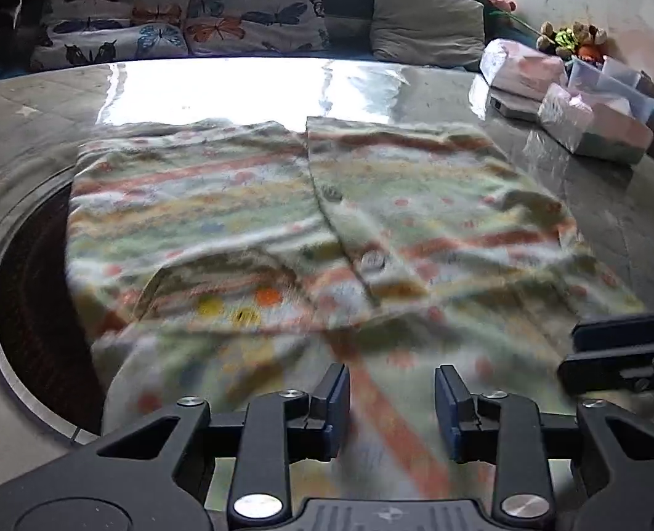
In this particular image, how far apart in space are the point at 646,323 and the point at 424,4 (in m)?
2.075

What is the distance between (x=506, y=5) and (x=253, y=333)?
252.8 centimetres

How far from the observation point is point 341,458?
15.2 centimetres

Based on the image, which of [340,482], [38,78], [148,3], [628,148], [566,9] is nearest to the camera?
[340,482]

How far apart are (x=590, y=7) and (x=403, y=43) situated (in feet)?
3.148

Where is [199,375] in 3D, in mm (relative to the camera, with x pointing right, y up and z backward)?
(-49, -41, -167)

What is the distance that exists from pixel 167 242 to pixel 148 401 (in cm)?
10.7

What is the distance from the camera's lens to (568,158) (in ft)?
1.437

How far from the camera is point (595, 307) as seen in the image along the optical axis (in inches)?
9.10

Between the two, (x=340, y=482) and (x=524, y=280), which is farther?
(x=524, y=280)

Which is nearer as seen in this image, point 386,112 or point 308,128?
point 308,128

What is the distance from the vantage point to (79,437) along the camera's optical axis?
5.93 inches

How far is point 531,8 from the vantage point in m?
2.028

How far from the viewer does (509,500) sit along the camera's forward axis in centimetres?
5.9

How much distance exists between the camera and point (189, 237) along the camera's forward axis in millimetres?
245

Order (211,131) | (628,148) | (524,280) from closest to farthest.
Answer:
(524,280)
(211,131)
(628,148)

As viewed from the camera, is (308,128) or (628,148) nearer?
(308,128)

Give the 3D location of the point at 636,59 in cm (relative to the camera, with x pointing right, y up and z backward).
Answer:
(132.8, 92.8, -153.1)

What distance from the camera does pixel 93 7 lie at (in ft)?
4.425

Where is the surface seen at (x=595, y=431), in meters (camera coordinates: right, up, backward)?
(0.051, -0.033, -0.074)

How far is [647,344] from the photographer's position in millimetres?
168

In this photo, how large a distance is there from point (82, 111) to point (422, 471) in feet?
1.246

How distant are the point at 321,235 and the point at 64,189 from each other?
174 millimetres
